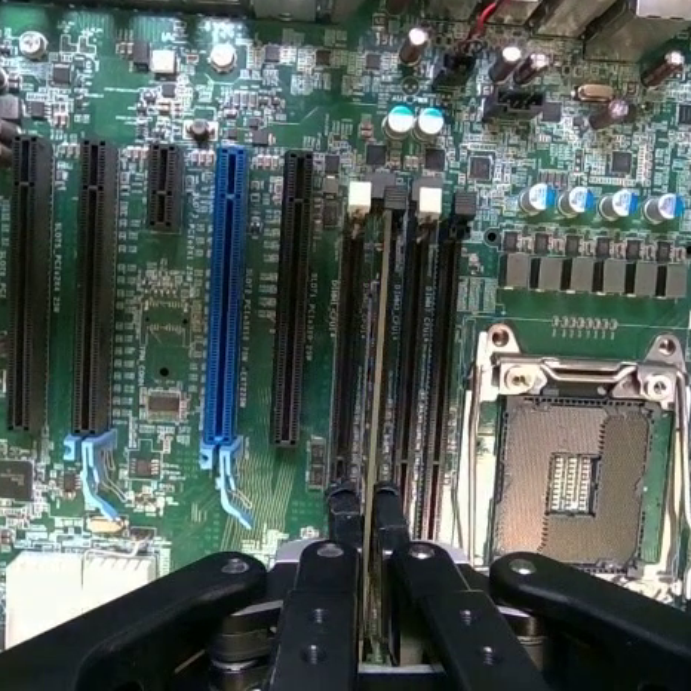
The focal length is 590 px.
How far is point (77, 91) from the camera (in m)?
0.180
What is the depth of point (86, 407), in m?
0.179
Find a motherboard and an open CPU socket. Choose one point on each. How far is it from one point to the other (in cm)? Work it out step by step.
Motherboard: pixel (169, 321), depth ≈ 18.6 cm
Open CPU socket: pixel (576, 484), depth ≈ 19.2 cm
Gap across the image ≈ 14.3 cm
Depth gap = 19.2 − 18.6 = 0.6 cm
Distance = √(gap across the image² + depth gap²) = √(14.3² + 0.6²) = 14.3 cm
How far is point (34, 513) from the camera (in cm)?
18.9
